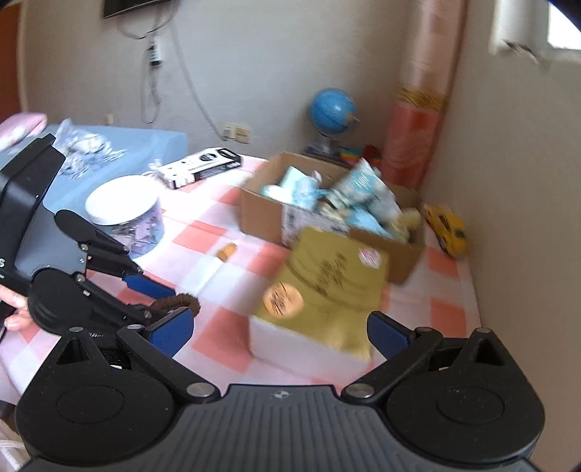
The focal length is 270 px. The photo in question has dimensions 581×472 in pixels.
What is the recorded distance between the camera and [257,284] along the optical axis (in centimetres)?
29.5

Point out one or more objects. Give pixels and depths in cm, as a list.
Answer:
- gold tissue pack (326, 287): 22.0 cm
- white-lidded jar (126, 214): 26.8 cm
- yellow toy car (447, 228): 37.6 cm

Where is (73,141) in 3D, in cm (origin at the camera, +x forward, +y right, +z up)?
(68.7, -72.8, 37.7)

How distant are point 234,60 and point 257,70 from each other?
5.50 inches

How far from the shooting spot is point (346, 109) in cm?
96.2

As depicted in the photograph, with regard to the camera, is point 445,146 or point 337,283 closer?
point 337,283

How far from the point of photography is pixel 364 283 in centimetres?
22.8

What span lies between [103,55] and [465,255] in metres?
2.264

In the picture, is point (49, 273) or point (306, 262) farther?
point (306, 262)

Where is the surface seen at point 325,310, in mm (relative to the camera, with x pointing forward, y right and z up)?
(203, 34, -47)

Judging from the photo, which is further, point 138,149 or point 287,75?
point 287,75

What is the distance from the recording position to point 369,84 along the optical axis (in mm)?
1008

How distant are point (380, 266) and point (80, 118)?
254.0 cm

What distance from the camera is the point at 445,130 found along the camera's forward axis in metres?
0.636

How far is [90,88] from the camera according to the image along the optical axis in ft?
4.692

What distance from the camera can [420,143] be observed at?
29.14 inches

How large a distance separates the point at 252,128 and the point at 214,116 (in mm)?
241

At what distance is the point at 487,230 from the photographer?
32.5cm
